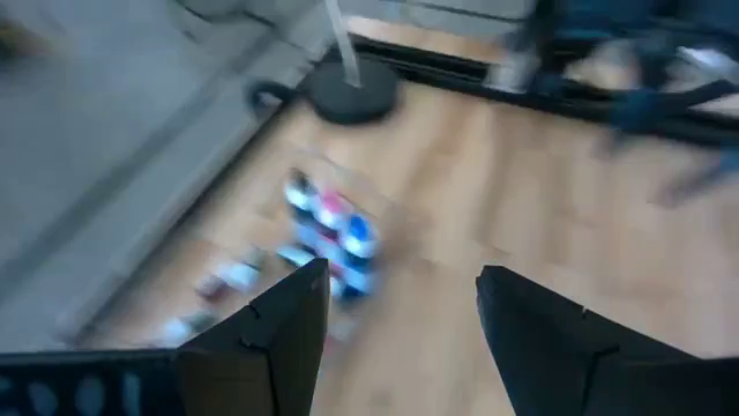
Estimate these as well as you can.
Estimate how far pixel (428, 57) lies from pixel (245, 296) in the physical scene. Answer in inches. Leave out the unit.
21.0

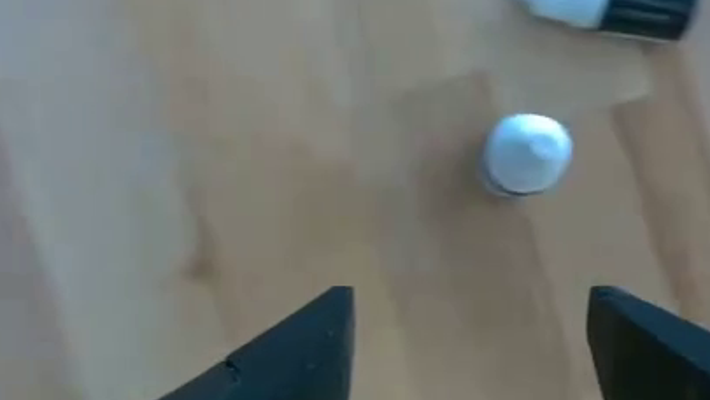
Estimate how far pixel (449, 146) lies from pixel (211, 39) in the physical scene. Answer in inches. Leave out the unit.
2.8

